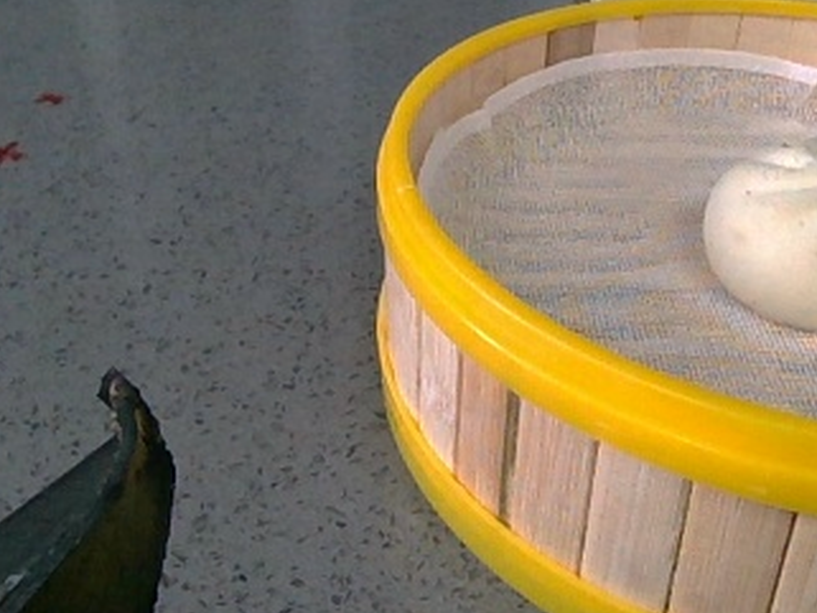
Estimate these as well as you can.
gripper tip distance to the steamer basket at pixel (797, 565) (inches): 3.6
